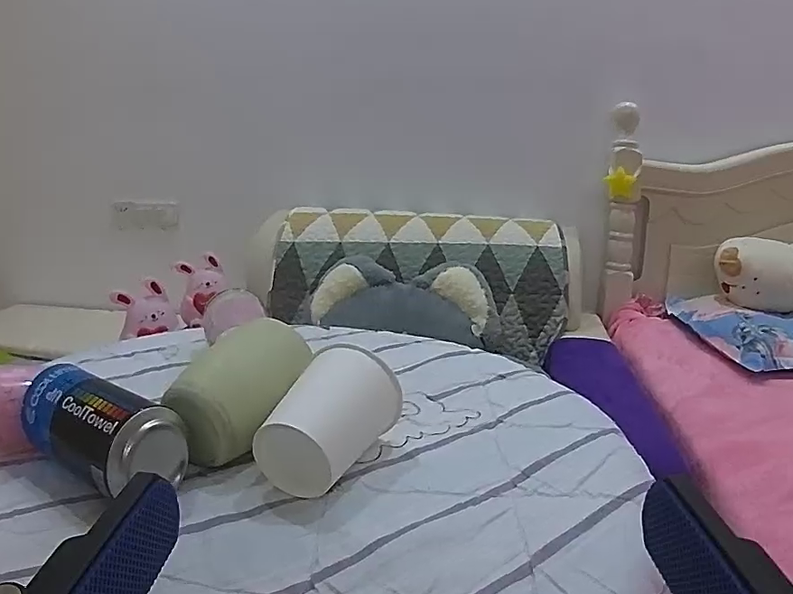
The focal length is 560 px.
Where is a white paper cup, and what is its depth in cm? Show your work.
Position in the image: (344, 402)
Edge pixels: (267, 477), (383, 362)
Size in the image = √((383 - 267)² + (477 - 362)²) = 163 px
Actual size ≈ 10.2 cm
Distance from the camera = focal length × actual size / size in the image = 560 × 10.2 / 163 = 35.0 cm
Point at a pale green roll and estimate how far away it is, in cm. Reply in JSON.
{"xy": [234, 385], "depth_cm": 33.8}
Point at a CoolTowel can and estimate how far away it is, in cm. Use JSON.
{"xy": [108, 434], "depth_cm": 26.3}
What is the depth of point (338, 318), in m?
1.101
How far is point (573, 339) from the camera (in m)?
1.094
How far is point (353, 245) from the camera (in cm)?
123.7
